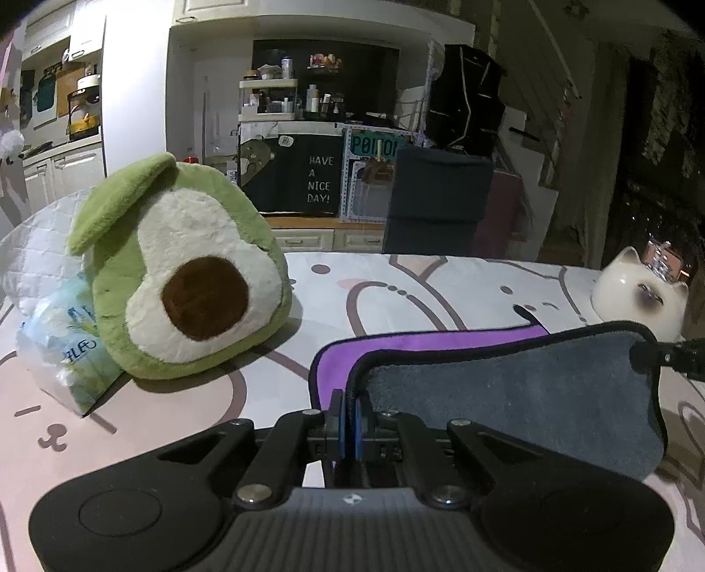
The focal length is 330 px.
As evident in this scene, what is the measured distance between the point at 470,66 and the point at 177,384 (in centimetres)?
197.4

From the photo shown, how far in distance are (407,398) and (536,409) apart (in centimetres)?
9.5

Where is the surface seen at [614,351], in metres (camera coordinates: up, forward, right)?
(-0.024, 0.197, 0.207)

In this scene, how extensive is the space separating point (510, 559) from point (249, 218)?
276 mm

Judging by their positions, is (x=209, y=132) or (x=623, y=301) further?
(x=209, y=132)

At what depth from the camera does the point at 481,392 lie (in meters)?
0.184

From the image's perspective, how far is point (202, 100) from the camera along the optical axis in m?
1.595

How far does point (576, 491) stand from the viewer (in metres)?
0.051

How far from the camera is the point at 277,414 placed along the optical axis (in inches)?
9.17

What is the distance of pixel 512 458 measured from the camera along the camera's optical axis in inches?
2.94

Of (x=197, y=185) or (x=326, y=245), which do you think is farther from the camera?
(x=326, y=245)

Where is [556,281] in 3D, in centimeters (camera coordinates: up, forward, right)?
(6.7, 47.2, 34.3)

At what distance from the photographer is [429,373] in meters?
0.179

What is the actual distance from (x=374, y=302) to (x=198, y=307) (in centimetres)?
19.7

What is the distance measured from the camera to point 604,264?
2248 millimetres

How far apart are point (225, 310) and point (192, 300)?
27mm

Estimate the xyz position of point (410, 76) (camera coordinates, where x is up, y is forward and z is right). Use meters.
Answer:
(1.510, 1.592, 0.362)

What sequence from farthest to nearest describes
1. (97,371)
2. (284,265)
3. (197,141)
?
(197,141) → (284,265) → (97,371)

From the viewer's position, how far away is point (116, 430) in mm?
194

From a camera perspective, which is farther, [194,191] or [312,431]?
[194,191]

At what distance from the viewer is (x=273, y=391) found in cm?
24.9

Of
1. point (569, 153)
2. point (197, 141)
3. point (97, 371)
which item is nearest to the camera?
point (97, 371)

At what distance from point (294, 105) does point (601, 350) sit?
188.7cm
